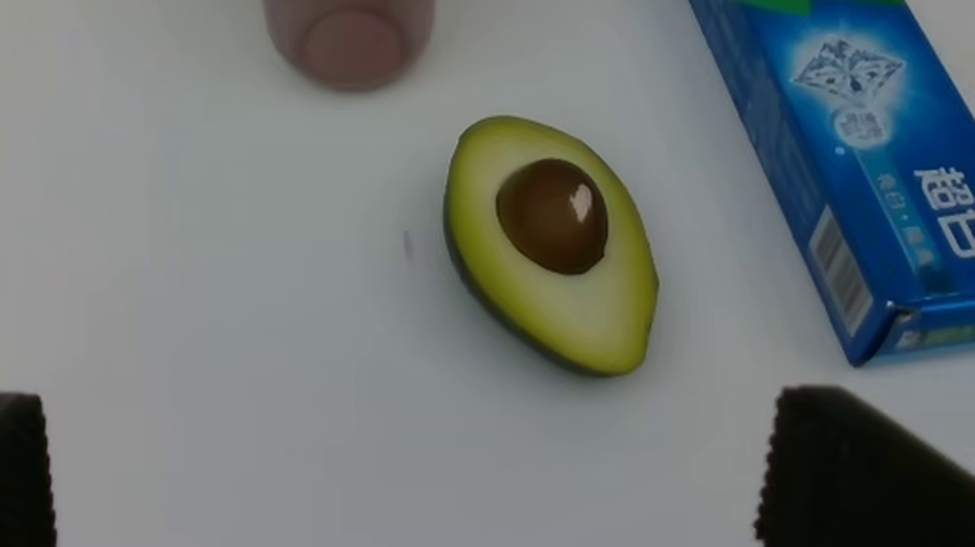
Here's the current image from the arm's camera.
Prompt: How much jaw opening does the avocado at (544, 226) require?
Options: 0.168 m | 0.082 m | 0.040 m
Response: 0.082 m

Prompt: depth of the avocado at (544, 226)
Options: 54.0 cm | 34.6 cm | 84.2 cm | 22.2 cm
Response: 34.6 cm

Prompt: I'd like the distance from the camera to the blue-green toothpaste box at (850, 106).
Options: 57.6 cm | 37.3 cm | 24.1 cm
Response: 37.3 cm

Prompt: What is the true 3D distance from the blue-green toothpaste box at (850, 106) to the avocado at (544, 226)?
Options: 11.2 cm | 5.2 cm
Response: 11.2 cm

